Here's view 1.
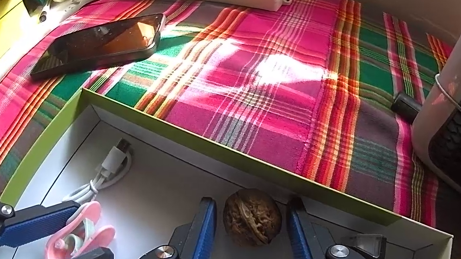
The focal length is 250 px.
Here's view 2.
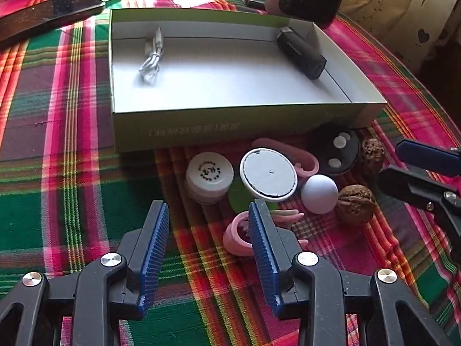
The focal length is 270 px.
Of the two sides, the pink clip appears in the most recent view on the right.
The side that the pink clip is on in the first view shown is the left.
